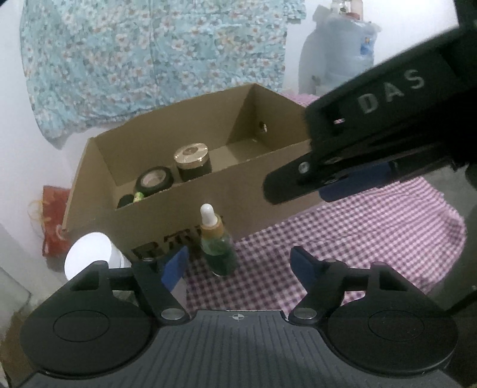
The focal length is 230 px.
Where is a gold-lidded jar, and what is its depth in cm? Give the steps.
Location: (191, 158)
Opposite edges: (176, 166), (209, 155)
Span in pixels = √((209 − 176)² + (166 − 155)²) = 35 px
True span ≈ 4.9 cm
Depth = focal length × true span / span in pixels = 230 × 4.9 / 35 = 32.2 cm
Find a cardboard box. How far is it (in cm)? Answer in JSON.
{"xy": [252, 129], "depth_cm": 39.9}
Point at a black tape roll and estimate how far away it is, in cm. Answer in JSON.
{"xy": [154, 179], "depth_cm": 34.6}
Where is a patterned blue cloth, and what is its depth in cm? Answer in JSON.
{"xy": [100, 62], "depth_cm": 65.1}
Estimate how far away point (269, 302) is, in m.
0.192
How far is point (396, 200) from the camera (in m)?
0.264
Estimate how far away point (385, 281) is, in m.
0.074
